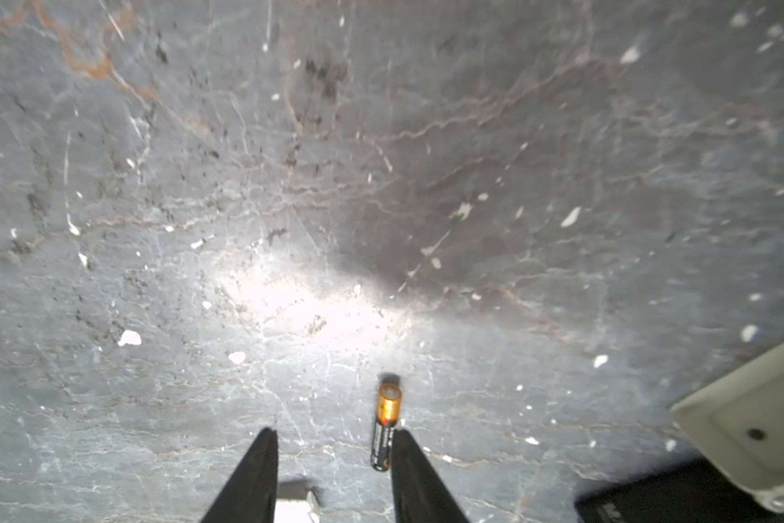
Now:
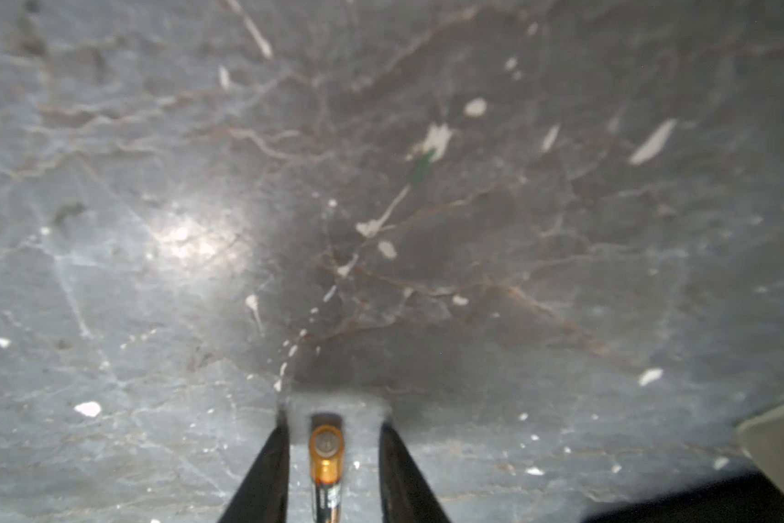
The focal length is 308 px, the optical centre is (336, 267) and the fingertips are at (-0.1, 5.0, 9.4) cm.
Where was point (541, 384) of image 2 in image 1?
[529, 361]
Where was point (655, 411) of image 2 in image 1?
[609, 390]
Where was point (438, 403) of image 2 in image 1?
[462, 371]
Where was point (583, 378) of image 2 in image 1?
[556, 359]
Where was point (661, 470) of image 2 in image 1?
[627, 447]
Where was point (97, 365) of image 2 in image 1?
[255, 325]
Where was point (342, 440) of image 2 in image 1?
[397, 394]
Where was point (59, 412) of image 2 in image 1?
[218, 358]
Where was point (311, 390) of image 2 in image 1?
[381, 354]
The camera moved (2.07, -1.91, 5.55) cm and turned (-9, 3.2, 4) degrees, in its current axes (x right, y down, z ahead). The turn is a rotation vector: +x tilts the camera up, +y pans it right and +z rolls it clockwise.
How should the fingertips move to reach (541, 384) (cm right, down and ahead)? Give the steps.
Same point in image 1: (529, 361)
Lens distortion: small
Without the rotation = (529, 361) rotated by (9, -3.2, -4) degrees = (504, 296)
Disparity in y = 296 - 384 = -88 px
Pixels from centre = 296 - 267 = 29 px
Depth = (focal length · move down - pixels from centre · move ahead) / disparity = (308 · (-1.91) - 29 · 5.55) / (-88) = (-588.28 - 160.95) / (-88) = -749.23 / (-88) = 8.5 cm
Right of the camera ≈ 5.7 cm
Down from the camera ≈ 3.0 cm
From the fingertips = (right, down, depth) - fingertips = (5.7, 3.0, 8.5) - (-0.1, 5.0, 9.4) = (5.8, -2.0, -0.9) cm
Is that point where the fingertips would close? no
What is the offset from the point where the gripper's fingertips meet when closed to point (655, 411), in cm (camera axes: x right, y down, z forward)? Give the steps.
Same point in image 1: (609, 390)
Lens distortion: small
Without the rotation = (609, 390) rotated by (9, -3.2, -4) degrees = (575, 316)
Disparity in y = 316 - 411 = -95 px
Pixels from centre = 316 - 267 = 49 px
Depth = (focal length · move down - pixels from centre · move ahead) / disparity = (308 · (-1.91) - 49 · 5.55) / (-95) = (-588.28 - 271.95) / (-95) = -860.23 / (-95) = 9.1 cm
Right of the camera ≈ 9.5 cm
Down from the camera ≈ 4.0 cm
From the fingertips = (right, down, depth) - fingertips = (9.5, 4.0, 9.1) - (-0.1, 5.0, 9.4) = (9.6, -1.0, -0.3) cm
Is that point where the fingertips would close? no
